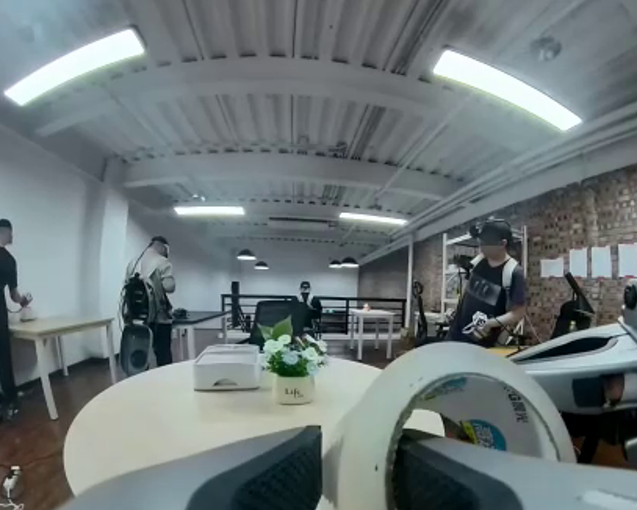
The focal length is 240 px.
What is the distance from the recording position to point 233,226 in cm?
557.8

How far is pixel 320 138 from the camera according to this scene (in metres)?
2.99

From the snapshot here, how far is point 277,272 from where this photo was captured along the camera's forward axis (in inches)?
221.12

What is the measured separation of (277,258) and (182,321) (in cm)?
362.5

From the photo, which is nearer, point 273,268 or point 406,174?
point 406,174

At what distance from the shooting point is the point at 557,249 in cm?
183.3

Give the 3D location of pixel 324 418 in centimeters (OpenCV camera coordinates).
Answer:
(0.7, 38.9, 47.4)

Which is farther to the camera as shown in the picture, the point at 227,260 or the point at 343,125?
the point at 227,260

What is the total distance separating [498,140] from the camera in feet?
6.40

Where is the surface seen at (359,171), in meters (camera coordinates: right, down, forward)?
(0.565, -1.226, 3.396)

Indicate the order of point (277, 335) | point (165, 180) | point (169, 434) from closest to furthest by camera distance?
point (169, 434)
point (277, 335)
point (165, 180)

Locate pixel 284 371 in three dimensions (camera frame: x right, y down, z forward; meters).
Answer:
(-0.095, 0.296, 0.555)

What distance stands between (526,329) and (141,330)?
398.0cm

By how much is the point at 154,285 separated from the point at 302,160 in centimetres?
248.5

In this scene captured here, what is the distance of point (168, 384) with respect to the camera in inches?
24.31

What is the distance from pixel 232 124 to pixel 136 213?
8.161 ft

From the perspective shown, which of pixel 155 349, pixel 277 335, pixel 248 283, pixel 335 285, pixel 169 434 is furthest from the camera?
pixel 335 285

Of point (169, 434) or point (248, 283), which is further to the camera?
point (248, 283)

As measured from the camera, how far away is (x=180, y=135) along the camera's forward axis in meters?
2.85

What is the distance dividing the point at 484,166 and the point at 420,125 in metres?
1.30

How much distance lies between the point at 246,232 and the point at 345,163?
308.7 cm

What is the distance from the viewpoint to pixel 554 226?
6.266 ft

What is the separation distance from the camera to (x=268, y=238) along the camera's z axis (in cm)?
569.1
